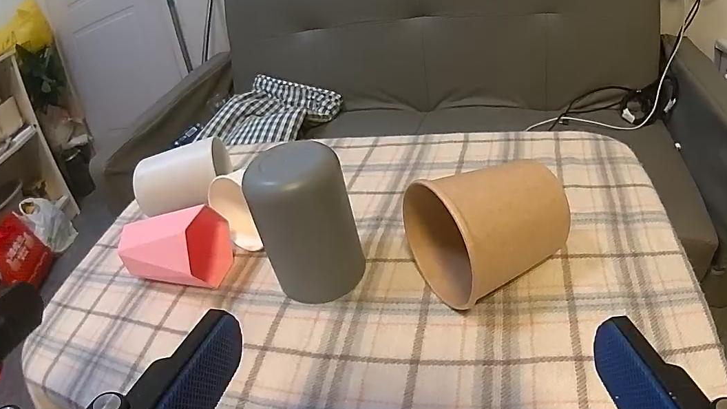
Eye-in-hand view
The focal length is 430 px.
**Question:** To get the brown paper cup at (479, 228) out of the picture by the longest sideways route, do I slide it left or right?
**Answer:** left

**Question:** If arms enter from the left and right edges of the photo and the nearer arm always does the grasp, should the right arm take the brown paper cup at (479, 228)?
**Answer:** yes

